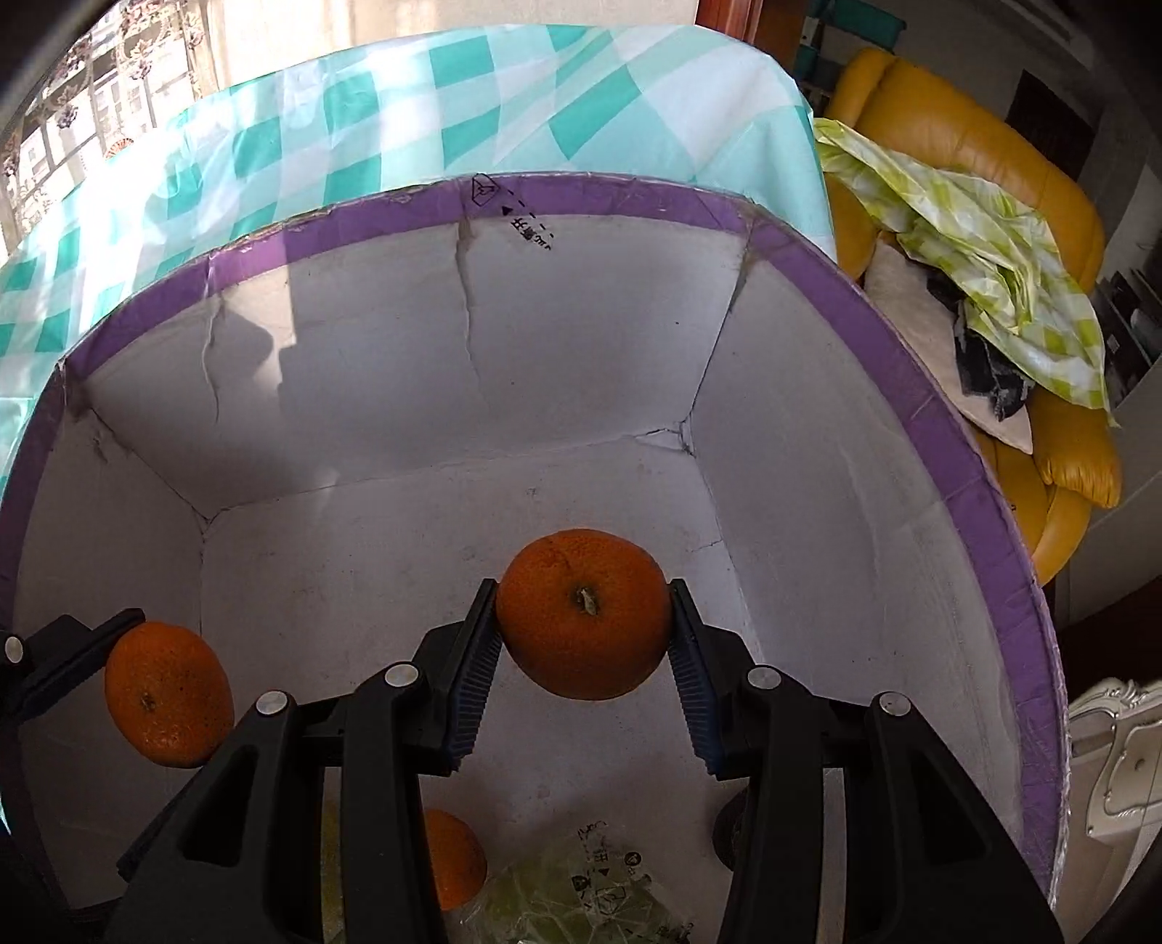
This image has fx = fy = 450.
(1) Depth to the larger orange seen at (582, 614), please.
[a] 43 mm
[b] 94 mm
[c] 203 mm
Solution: b
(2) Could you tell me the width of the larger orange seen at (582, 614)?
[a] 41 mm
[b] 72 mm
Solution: a
